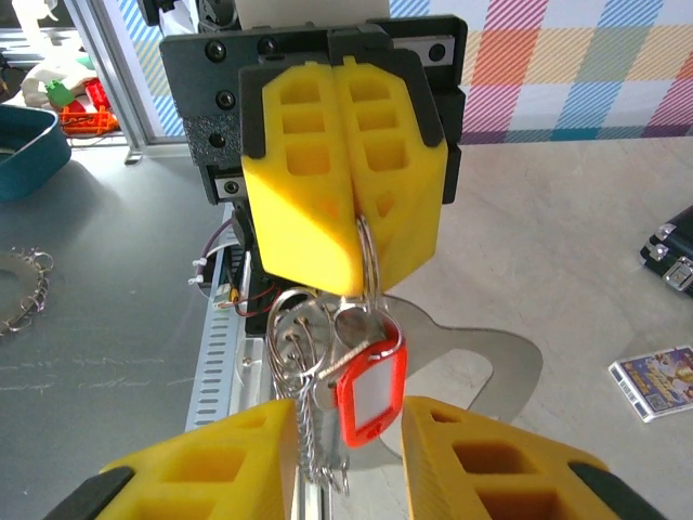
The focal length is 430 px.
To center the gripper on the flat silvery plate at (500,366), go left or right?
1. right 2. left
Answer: 1.
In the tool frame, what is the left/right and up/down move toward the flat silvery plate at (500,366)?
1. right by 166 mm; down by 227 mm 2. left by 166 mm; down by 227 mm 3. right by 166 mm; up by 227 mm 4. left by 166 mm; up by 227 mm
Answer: 1.
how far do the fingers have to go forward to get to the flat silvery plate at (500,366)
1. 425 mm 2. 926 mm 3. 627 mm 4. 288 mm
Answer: 4.
